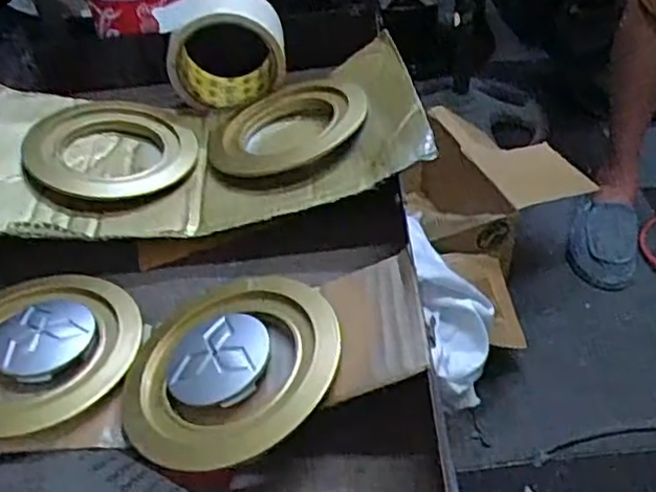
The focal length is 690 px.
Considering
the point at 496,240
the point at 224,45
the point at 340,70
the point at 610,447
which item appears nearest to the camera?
the point at 340,70

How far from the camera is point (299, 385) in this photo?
0.342m

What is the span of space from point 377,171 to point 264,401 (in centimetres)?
16.9

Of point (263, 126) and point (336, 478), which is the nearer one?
point (336, 478)

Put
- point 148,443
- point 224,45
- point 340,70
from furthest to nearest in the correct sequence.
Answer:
point 224,45 → point 340,70 → point 148,443

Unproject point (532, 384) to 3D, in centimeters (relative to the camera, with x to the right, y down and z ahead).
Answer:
(32.4, 22.0, 108.8)

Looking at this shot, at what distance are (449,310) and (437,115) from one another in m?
0.709

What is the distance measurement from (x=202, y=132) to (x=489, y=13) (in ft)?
4.280

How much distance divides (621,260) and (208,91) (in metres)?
0.964

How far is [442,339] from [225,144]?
0.292m

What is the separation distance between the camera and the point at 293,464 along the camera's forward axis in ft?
1.147

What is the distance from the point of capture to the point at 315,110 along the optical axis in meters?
0.515

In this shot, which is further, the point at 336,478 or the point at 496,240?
the point at 496,240

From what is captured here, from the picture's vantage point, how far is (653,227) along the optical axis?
4.341 feet

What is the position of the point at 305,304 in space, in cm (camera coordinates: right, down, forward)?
(-1.2, 3.2, 37.4)

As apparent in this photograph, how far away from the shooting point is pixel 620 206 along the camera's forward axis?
1.329 metres

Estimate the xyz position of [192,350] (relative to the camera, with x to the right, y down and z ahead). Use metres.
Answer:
(-0.073, 0.056, 0.368)

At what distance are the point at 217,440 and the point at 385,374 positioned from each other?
0.086 meters

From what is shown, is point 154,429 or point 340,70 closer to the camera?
point 154,429

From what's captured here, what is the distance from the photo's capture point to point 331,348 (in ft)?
1.148

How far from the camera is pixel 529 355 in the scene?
1.110 metres

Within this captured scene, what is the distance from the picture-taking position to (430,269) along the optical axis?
0.634 m

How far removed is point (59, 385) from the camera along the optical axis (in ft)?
1.242
